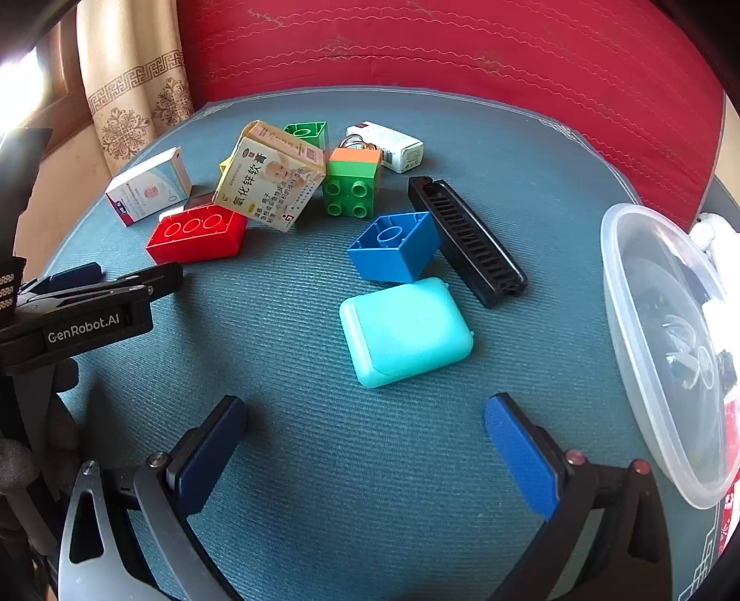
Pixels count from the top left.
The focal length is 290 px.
(1) For the point at <300, 513> and the point at <451, 316>, whose distance to the camera is larger?
Solution: The point at <451, 316>
(2) the point at <408, 241> further from lens than the point at <516, 158>
(yes/no)
Solution: No
(3) Which has the larger depth value, the point at <317, 133> or the point at <194, 522>?
Solution: The point at <317, 133>
(4) Range to the point at <396, 376>?
Solution: 10.5 cm
(5) How far is the point at <451, 316> from the point at <300, 513>?
Solution: 9.8 cm
